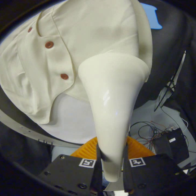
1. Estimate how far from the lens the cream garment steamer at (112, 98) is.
It's 3.6 inches away.
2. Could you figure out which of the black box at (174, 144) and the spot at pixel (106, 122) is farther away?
The black box at (174, 144) is more distant.
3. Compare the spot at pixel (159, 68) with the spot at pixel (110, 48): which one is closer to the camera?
Closer: the spot at pixel (110, 48)
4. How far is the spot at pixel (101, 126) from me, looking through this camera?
Depth: 3.8 inches.
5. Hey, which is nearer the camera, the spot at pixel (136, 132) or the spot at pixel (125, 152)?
It's the spot at pixel (125, 152).
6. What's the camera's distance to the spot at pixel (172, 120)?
32.4 inches.
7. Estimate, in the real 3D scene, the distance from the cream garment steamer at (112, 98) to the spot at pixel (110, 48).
That's roughly 3.7 inches.
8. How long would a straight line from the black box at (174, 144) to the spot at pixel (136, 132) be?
~21.3 inches
